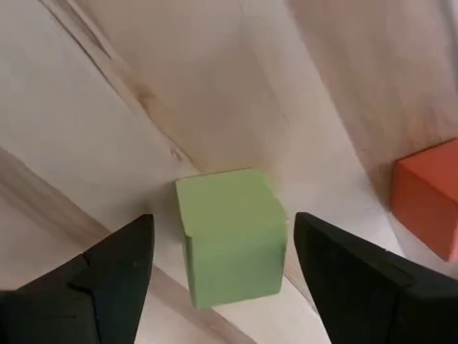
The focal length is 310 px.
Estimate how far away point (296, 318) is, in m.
0.161
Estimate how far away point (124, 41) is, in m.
0.081
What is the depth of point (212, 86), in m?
0.092
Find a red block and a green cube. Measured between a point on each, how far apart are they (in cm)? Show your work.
Red block: at (450, 195), depth ≈ 9.8 cm
Green cube: at (231, 234), depth ≈ 8.4 cm
Gap in the image plane ≈ 7.3 cm
Depth gap = 9.8 − 8.4 = 1.4 cm
Straight-line distance = √(gap in the image plane² + depth gap²) = √(7.3² + 1.4²) = 7.4 cm
